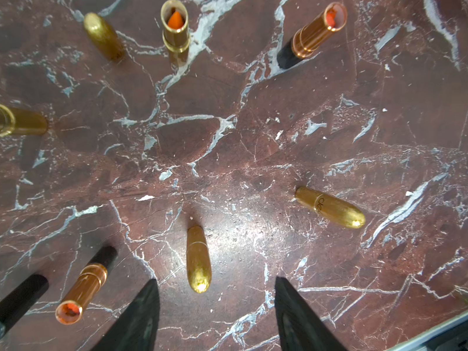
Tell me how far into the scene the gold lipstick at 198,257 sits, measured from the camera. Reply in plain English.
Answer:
The camera is separated from the gold lipstick at 198,257 by 6in.
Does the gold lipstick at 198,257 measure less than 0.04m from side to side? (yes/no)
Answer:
yes
